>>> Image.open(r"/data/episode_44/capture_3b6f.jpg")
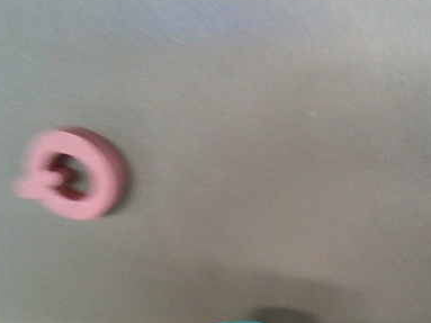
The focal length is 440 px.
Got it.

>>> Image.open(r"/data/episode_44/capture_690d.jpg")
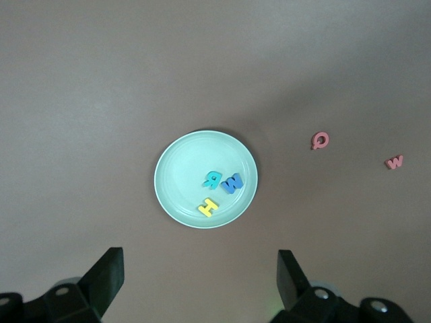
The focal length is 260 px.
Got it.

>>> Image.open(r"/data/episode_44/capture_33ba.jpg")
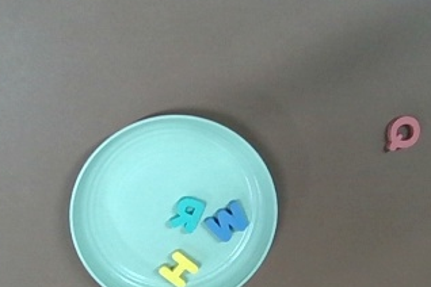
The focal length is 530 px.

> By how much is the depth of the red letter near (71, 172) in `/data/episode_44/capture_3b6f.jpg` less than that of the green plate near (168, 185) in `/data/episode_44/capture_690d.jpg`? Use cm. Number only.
36.0
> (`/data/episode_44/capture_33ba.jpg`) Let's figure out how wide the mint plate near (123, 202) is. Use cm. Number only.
19.9
